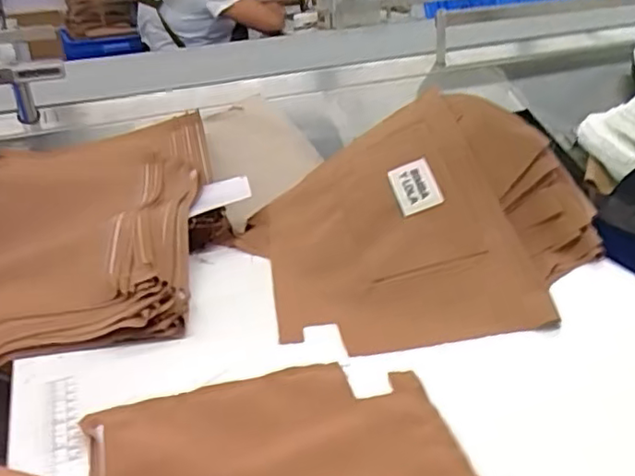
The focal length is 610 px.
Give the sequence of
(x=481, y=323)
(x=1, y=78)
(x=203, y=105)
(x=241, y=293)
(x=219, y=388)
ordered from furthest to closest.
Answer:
1. (x=203, y=105)
2. (x=1, y=78)
3. (x=241, y=293)
4. (x=481, y=323)
5. (x=219, y=388)

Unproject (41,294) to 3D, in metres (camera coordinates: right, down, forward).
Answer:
(-0.251, 0.052, 0.559)

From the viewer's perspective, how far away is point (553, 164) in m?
0.613

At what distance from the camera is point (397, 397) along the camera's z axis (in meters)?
0.438

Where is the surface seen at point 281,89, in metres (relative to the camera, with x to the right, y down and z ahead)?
(-0.060, -0.249, 1.030)

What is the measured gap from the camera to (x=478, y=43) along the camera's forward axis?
1.180 meters

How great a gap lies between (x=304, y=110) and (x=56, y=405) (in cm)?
66.3

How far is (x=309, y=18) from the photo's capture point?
2.043 meters

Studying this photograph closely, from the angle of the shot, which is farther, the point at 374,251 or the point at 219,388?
the point at 374,251

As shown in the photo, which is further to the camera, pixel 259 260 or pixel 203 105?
pixel 203 105

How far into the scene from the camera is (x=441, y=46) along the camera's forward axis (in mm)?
1113

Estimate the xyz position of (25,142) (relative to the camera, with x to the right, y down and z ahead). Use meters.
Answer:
(-0.422, -0.138, 0.886)

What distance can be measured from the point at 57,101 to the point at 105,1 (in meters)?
1.701

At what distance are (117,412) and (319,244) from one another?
25.8cm

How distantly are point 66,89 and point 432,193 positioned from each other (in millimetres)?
582

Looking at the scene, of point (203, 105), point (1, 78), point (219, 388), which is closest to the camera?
point (219, 388)

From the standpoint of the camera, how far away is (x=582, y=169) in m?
1.016

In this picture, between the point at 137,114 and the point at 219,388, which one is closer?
the point at 219,388

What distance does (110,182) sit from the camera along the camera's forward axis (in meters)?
0.763

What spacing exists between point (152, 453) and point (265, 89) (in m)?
0.733

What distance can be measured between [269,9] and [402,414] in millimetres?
1854

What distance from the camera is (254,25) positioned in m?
1.976

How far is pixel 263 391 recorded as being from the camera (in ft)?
1.480
